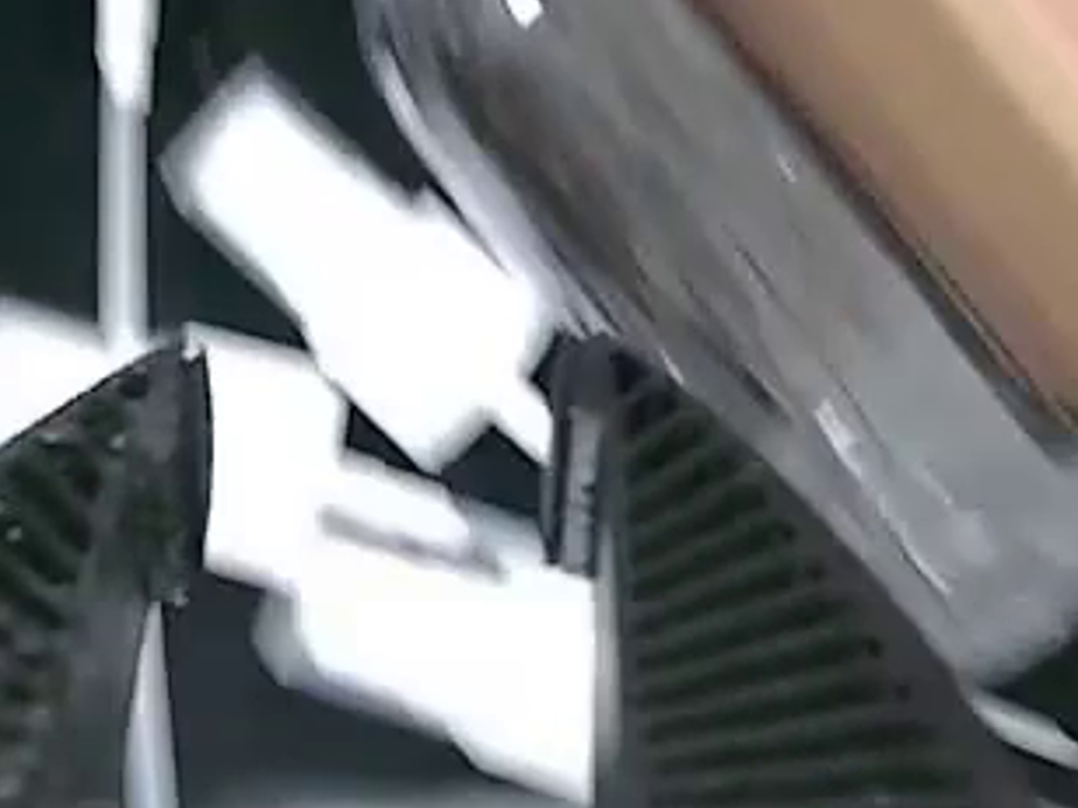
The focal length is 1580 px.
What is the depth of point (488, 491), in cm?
19.0
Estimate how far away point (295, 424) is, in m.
0.189
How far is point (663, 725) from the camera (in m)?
0.090
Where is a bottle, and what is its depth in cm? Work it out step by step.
Pixel: (593, 124)
Opposite edges: (572, 308), (787, 113)
Size in pixels = sqrt((787 - 572)^2 + (308 - 113)^2) = 290 px
Real size ≈ 3.3 cm
Depth = focal length * real size / size in pixels = 1580 * 3.3 / 290 = 18.0 cm
